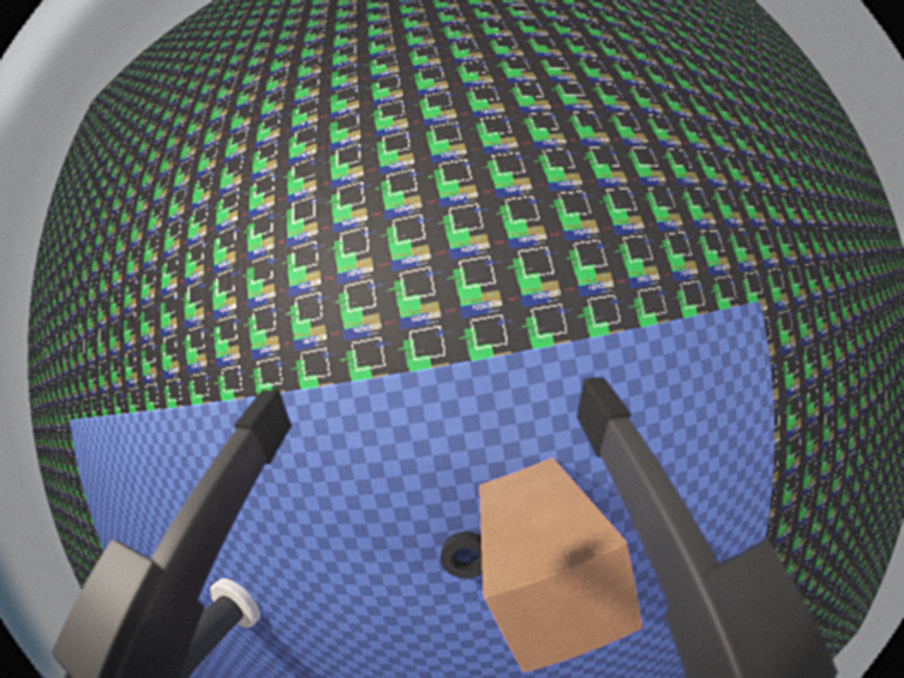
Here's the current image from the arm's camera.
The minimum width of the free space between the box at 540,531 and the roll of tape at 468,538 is 1.5 cm.
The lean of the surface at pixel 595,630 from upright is 90°.
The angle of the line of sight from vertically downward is 6°.
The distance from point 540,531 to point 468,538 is 15.0 cm.
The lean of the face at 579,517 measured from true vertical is 0°.
